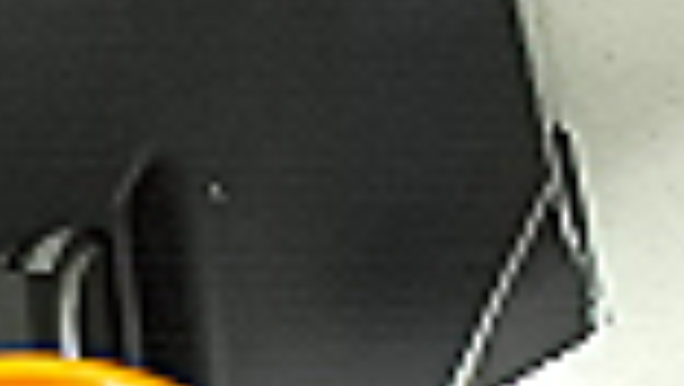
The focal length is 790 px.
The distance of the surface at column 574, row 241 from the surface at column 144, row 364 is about 231 mm.
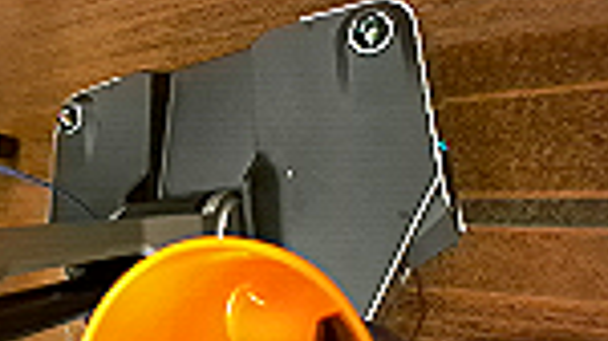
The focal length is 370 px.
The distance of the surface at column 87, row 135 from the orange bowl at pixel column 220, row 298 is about 598 mm.
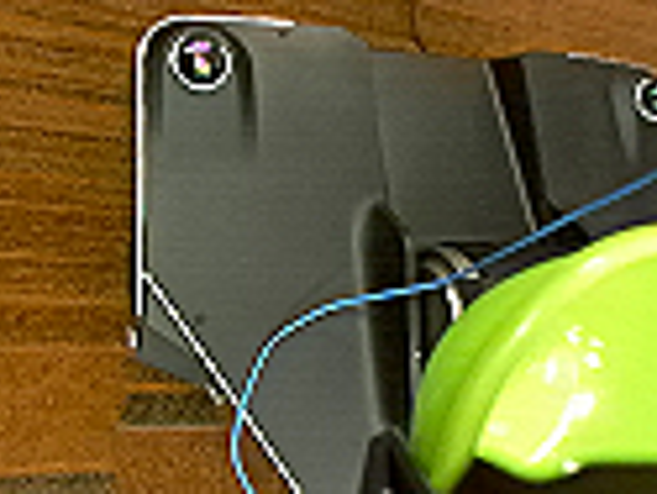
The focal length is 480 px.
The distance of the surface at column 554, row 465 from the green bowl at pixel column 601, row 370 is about 33 mm.
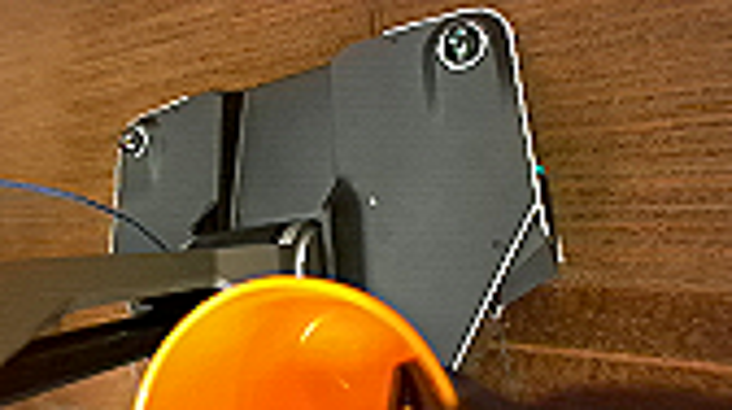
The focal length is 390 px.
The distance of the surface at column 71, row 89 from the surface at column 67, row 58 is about 79 mm.
